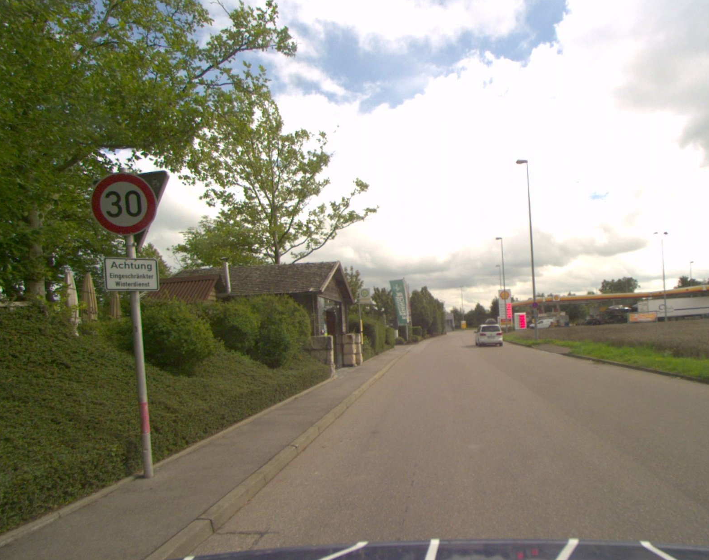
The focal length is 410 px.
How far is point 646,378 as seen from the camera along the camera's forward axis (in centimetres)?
962

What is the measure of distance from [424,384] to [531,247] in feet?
57.9

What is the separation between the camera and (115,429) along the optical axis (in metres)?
4.65

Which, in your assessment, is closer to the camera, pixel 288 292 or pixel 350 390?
pixel 350 390

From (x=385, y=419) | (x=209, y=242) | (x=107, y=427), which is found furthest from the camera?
(x=209, y=242)

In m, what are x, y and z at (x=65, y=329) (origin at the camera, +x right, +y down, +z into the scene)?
(-3.65, 0.70, 6.17)

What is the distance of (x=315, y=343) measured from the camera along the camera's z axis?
1210 cm

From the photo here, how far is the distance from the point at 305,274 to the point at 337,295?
184cm

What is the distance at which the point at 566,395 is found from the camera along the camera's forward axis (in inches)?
327

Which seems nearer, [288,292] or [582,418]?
[582,418]

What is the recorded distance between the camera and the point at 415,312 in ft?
163

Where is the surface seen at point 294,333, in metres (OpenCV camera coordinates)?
(-1.26, 1.25, 9.61)

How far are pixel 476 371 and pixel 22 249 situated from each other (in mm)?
11736

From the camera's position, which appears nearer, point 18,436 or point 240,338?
point 18,436

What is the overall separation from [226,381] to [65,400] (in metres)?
2.78

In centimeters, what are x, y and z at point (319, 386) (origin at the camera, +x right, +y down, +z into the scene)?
(-82, 281, 1085)

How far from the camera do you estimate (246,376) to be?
803cm

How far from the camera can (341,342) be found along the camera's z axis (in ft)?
53.5

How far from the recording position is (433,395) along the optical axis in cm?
961

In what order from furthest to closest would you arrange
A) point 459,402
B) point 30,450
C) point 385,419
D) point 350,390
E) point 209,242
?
point 209,242, point 350,390, point 459,402, point 385,419, point 30,450

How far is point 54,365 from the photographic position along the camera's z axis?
533 cm

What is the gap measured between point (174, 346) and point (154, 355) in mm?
352

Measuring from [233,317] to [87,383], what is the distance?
3.45 meters
